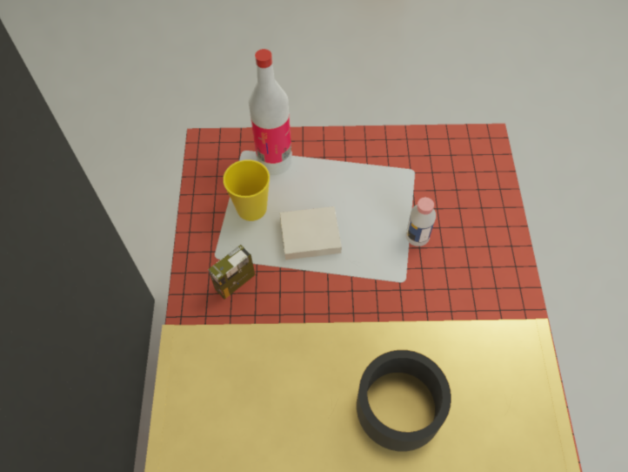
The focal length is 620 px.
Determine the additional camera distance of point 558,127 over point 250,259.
~1.44 metres
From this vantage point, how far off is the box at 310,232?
~1.23 metres
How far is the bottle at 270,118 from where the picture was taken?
~1.17 metres
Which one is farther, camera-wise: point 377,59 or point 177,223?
point 377,59
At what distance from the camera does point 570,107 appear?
~2.64 metres
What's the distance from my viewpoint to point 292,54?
~2.82 metres
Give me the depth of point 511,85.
~2.71 metres
